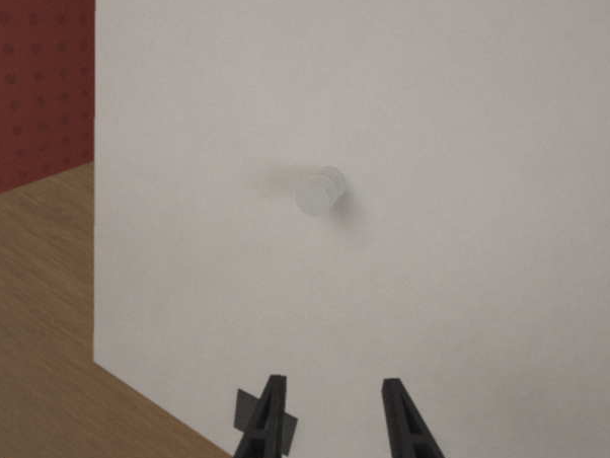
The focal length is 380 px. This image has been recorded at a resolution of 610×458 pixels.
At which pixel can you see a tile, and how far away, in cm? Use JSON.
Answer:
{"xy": [245, 411], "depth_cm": 35.4}

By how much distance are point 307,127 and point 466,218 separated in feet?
0.318

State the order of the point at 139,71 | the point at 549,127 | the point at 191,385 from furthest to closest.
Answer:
the point at 191,385, the point at 139,71, the point at 549,127

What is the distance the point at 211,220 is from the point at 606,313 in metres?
0.235

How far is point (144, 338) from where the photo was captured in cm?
37.2

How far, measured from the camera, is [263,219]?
0.249 m

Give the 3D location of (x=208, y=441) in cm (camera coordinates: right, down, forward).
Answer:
(-45.7, 100.3, 180.3)

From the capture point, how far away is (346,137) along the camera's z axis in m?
0.203

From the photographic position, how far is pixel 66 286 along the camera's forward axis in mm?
1692

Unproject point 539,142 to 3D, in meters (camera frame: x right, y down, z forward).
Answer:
(0.104, -0.038, 0.169)

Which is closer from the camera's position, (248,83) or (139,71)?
(248,83)

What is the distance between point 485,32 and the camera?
16.0 centimetres

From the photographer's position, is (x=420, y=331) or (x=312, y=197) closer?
(x=312, y=197)

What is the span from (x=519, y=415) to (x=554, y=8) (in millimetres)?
224

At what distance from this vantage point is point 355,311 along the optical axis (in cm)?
25.3

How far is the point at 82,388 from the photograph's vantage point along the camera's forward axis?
2110 mm

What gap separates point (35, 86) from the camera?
1.885ft

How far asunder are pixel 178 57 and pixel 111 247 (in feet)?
0.598
